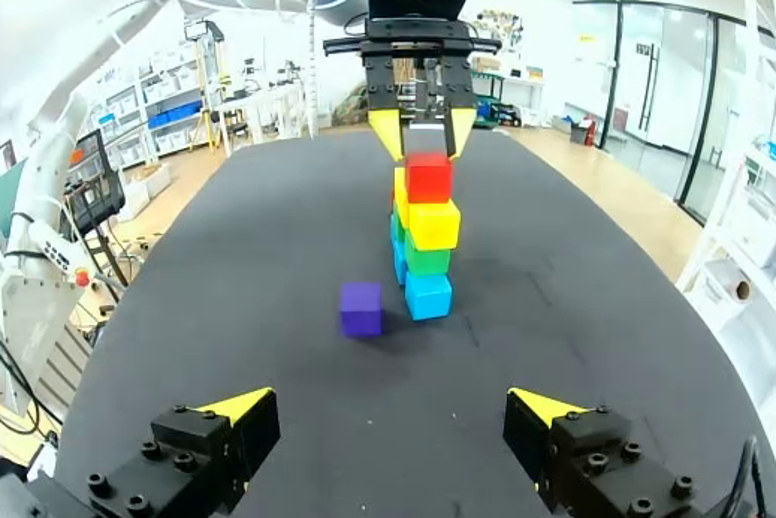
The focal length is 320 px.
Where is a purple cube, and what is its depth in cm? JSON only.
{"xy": [362, 309], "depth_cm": 22.6}
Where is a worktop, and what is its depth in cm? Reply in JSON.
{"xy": [573, 309], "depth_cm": 26.7}
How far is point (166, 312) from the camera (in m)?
0.254
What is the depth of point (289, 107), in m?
2.372
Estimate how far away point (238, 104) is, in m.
1.703
